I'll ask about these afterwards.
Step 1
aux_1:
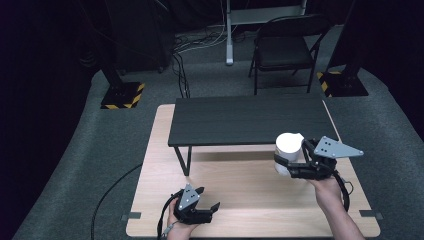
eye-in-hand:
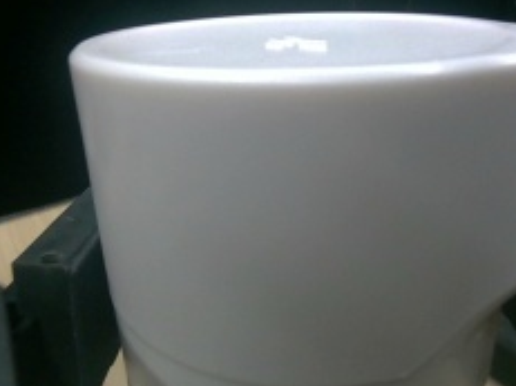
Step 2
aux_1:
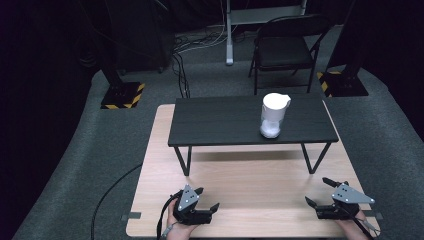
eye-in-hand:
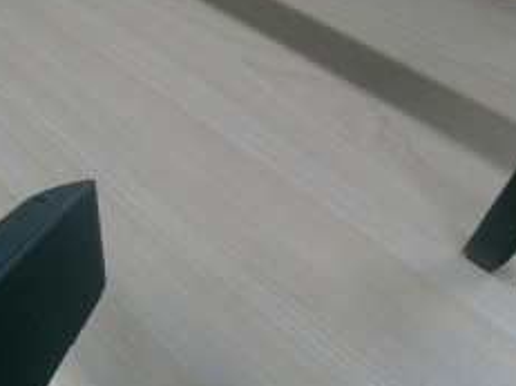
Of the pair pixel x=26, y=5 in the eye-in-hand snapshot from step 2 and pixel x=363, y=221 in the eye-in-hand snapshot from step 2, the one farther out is pixel x=26, y=5 in the eye-in-hand snapshot from step 2.
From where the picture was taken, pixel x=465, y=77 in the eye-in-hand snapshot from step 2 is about 28 cm away.
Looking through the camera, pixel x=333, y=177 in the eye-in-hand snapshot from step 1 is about 5 cm away.
